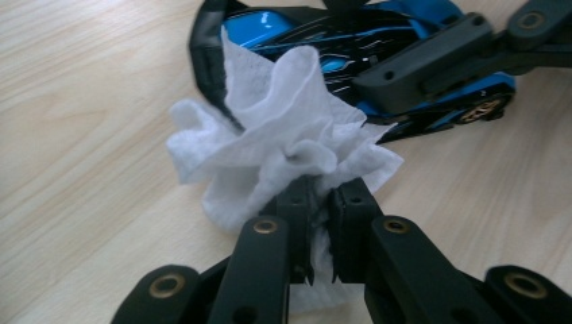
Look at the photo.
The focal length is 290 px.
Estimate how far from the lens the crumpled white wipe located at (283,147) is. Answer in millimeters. 80 millimeters from the camera.
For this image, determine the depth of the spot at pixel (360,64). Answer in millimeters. 111 millimeters or so.
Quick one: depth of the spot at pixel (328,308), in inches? Roughly 3.6 inches.
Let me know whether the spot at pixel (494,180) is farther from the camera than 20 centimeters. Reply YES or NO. NO
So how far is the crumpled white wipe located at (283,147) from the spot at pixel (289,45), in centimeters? Close to 5.3 centimeters.
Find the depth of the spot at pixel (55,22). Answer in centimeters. Close to 14.3 centimeters.
